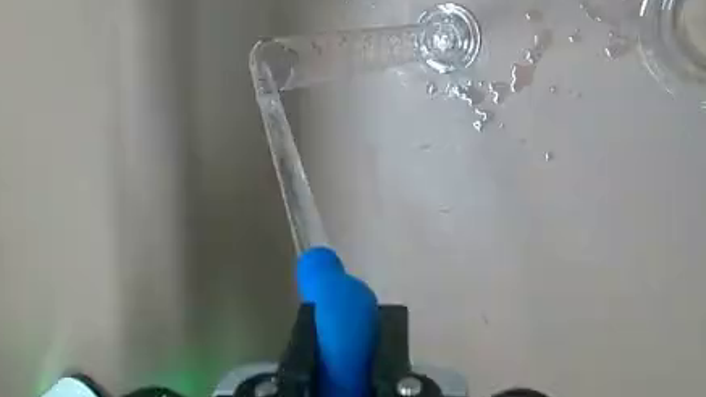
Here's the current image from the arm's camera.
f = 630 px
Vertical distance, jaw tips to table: 382 mm
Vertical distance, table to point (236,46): 0 mm
